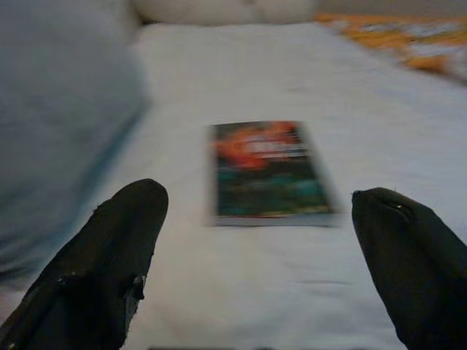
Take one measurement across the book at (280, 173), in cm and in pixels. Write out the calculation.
Physical size ~ 14.0 cm
Endpoints: (214, 176), (322, 172)
Size in pixels = sqrt((322 - 214)**2 + (176 - 172)**2) = 108 px
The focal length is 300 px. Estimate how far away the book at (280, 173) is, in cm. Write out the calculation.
Depth = focal length * physical size / size in pixels = 300 * 14.0 / 108 = 38.9 cm
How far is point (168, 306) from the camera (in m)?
0.272
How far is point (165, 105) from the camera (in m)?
0.558
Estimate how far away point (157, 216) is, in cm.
9.7
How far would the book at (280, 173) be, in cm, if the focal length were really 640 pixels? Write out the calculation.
Depth = focal length * physical size / size in pixels = 640 * 14.0 / 108 = 83.0 cm
